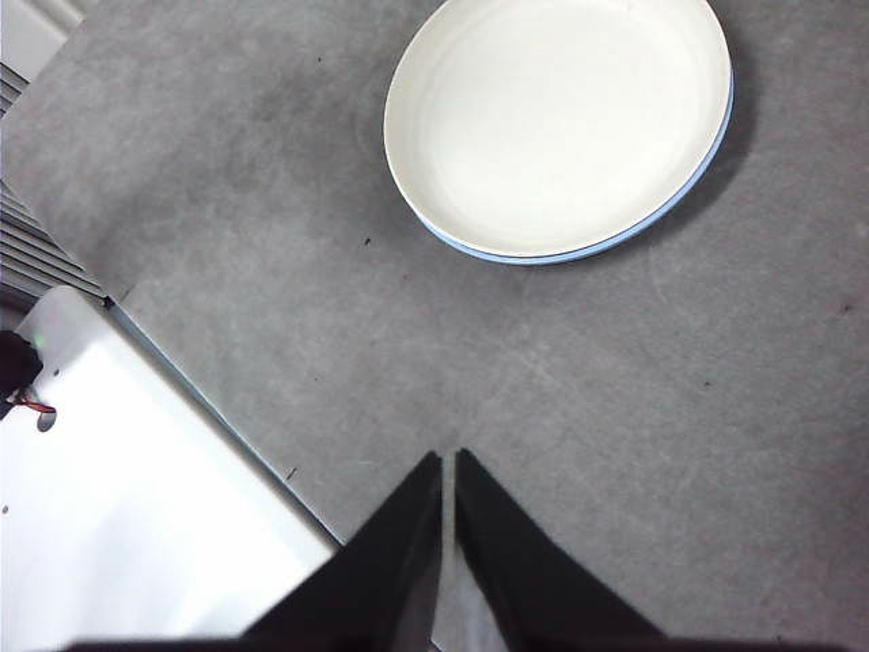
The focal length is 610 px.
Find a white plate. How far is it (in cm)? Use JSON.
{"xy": [550, 125], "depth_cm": 38.6}
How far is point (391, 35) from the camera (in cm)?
47.6
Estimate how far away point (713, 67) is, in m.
0.34
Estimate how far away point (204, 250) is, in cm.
46.9
